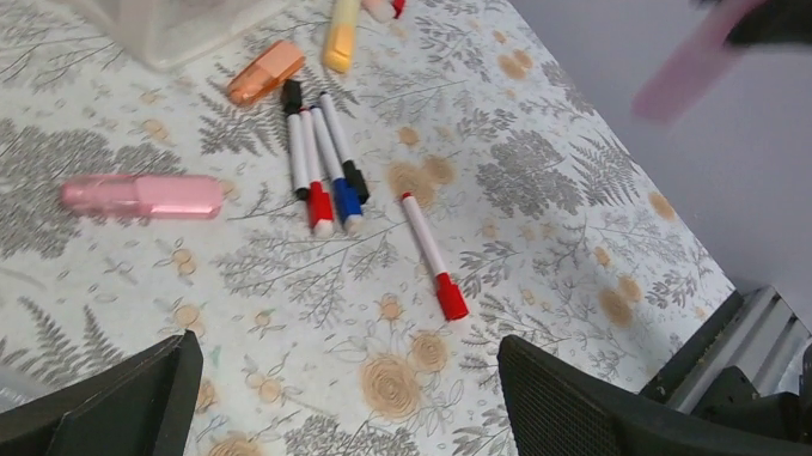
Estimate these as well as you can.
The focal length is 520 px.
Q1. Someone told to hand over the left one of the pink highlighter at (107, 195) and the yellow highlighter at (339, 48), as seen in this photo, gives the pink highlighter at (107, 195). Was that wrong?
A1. no

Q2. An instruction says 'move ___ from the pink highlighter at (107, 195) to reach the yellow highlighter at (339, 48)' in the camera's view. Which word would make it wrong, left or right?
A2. left

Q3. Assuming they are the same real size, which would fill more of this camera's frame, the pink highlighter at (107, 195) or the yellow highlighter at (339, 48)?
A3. the pink highlighter

